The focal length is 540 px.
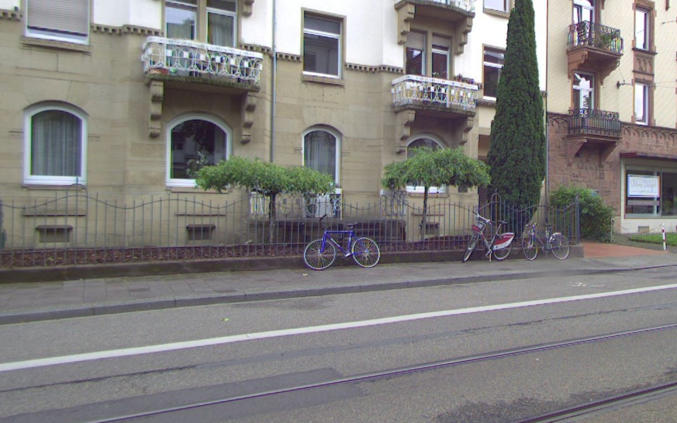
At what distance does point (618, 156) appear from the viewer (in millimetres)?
23861

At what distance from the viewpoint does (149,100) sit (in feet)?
49.7

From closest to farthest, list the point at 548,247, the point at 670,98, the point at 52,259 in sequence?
the point at 52,259
the point at 548,247
the point at 670,98

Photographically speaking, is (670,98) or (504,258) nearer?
(504,258)

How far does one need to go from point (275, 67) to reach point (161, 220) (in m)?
5.68

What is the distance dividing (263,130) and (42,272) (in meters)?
8.56

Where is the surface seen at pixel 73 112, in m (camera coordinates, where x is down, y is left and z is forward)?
(-2.63, 7.18, 15.92)

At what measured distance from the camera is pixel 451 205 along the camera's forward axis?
19742mm

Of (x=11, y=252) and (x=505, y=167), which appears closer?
(x=11, y=252)

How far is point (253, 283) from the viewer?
877cm

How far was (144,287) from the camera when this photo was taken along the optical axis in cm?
855

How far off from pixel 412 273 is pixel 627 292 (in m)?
3.75

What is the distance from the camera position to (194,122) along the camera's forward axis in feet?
70.4

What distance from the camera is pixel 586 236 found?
63.5ft

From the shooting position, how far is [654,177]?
101 feet

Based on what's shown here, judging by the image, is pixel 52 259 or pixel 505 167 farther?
pixel 505 167

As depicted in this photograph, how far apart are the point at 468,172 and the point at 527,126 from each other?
2.21 meters

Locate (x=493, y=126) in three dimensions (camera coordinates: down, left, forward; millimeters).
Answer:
(-2322, -4379, 14856)

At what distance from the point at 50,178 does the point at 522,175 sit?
40.9 ft

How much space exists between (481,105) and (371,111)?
185 inches

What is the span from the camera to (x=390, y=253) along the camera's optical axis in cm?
1230

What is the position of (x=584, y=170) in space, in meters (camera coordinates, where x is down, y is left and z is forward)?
(-1.74, -10.98, 23.02)

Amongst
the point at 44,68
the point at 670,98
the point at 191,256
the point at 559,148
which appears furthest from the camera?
the point at 670,98
